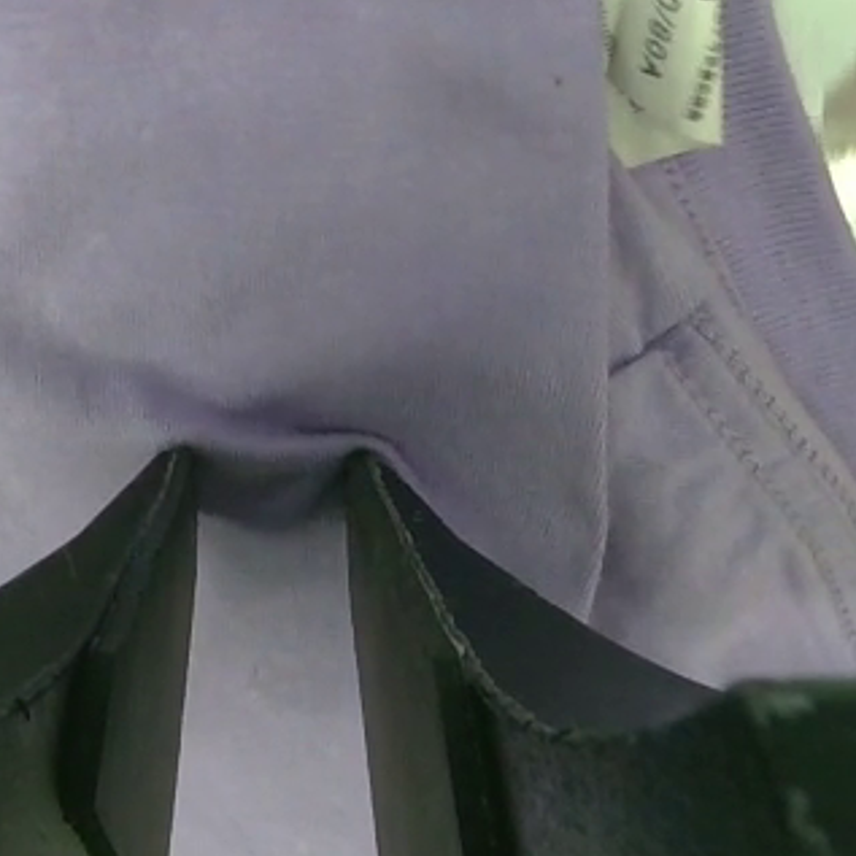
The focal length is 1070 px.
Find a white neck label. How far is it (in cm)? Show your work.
Position in the image: (662, 14)
Edges: (603, 17), (722, 17)
Size in pixels = 722 - 603 = 119 px
Actual size ≈ 1.3 cm
Depth = focal length * actual size / size in pixels = 1070 * 1.3 / 119 = 11.7 cm
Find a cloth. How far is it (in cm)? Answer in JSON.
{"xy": [68, 93], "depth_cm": 13.3}
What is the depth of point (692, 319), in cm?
13.7
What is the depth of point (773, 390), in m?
0.140
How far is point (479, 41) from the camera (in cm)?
12.6
